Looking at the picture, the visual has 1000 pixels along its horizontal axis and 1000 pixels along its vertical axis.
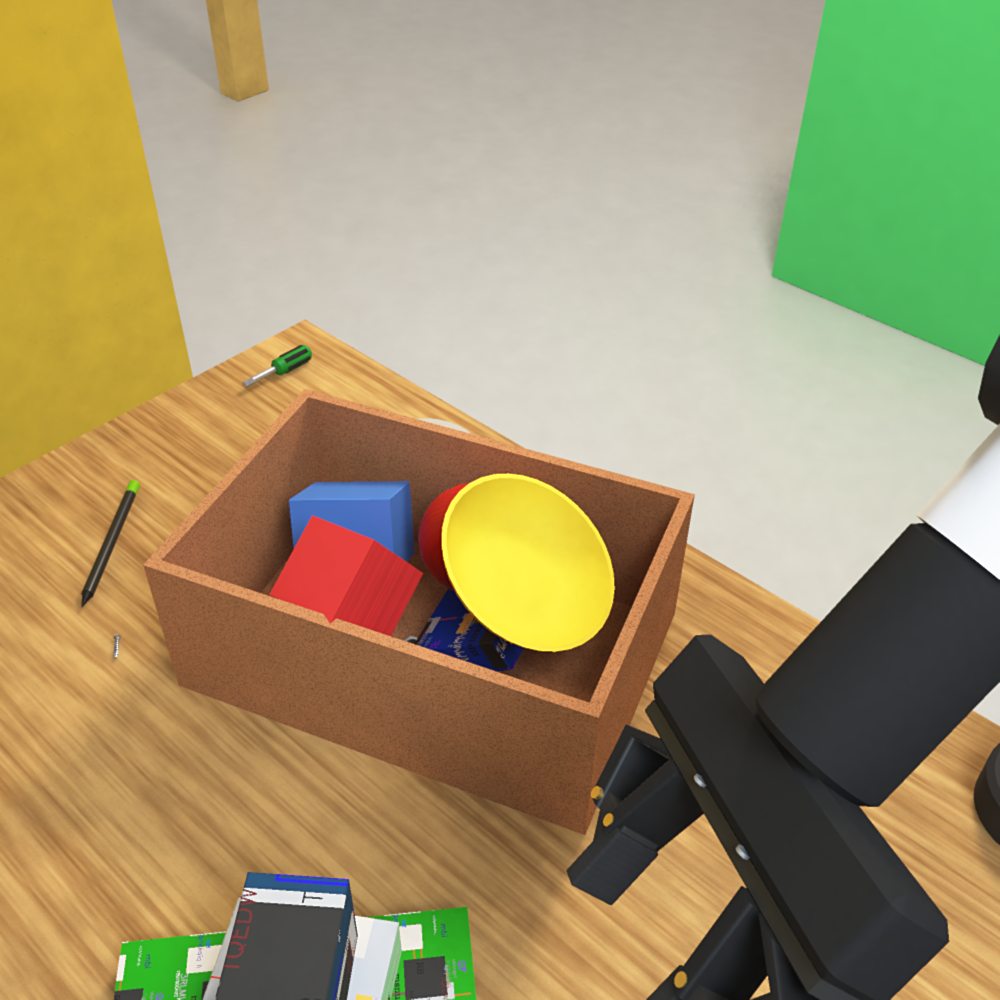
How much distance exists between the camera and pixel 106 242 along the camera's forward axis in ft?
3.995

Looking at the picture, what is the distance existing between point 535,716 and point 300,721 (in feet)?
0.619

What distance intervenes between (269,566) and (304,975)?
1.244 ft

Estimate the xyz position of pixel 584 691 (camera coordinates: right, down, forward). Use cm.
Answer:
(5.9, 13.3, 77.5)

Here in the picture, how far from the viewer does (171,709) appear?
2.507ft

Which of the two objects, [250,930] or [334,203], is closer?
[250,930]

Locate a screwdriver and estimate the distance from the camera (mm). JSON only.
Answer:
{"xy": [283, 364], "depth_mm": 1040}

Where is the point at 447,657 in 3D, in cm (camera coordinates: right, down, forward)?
(-3.0, 9.1, 64.5)

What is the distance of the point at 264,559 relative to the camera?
0.831 metres

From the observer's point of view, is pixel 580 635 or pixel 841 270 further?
pixel 841 270

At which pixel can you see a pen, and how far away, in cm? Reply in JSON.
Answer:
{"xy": [109, 542], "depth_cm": 87.1}

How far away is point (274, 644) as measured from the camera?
2.287ft

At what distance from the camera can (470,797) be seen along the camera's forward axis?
715mm

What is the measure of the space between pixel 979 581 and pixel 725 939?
0.123 meters

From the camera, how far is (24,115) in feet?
3.557

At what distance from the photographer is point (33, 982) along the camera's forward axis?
2.049 ft

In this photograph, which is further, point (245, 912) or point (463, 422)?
point (463, 422)

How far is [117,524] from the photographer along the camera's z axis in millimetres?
887

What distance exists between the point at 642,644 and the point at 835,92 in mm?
1742
